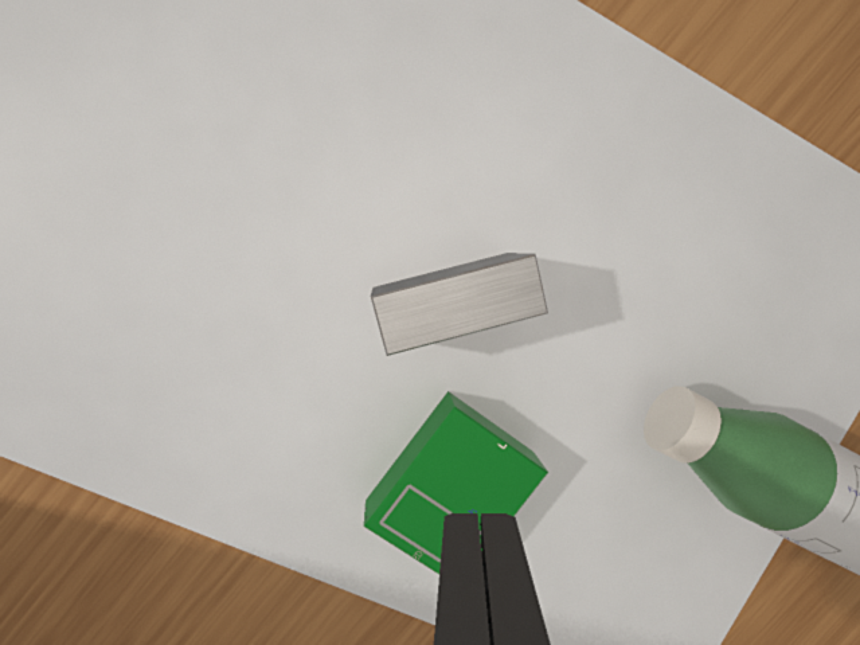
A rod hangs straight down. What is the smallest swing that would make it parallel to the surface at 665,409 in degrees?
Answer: 0
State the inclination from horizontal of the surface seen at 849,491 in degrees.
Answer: 20
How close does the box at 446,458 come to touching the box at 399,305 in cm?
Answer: 3.2
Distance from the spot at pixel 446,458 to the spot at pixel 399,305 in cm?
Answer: 7.3
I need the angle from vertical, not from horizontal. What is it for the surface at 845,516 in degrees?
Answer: 86
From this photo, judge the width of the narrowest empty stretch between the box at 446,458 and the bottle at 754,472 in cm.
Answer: 4.6
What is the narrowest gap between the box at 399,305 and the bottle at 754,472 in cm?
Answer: 7.6
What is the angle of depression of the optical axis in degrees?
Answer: 80
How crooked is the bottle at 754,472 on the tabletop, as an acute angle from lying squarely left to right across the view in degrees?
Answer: 28
